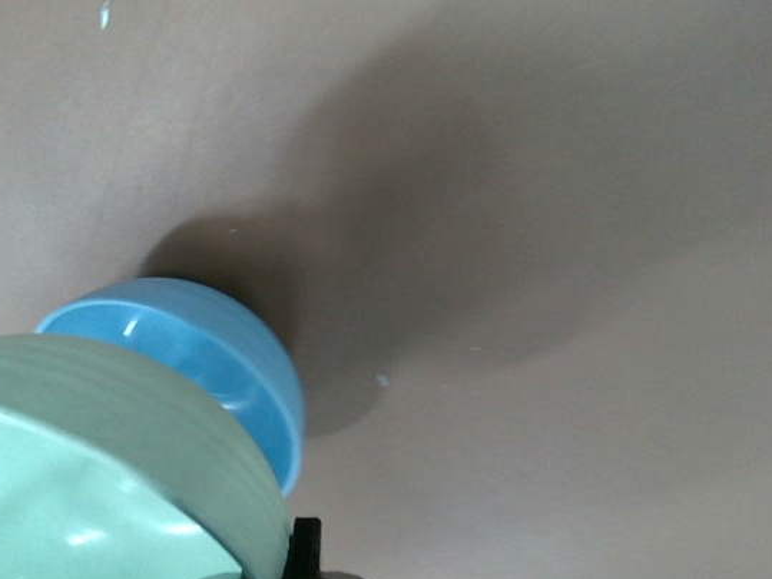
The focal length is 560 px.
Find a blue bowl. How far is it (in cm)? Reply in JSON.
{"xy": [232, 373], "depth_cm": 26.5}
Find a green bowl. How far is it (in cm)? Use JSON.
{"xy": [49, 473], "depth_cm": 18.8}
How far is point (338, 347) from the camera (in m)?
0.271
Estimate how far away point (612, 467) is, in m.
0.266
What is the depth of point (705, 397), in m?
0.231
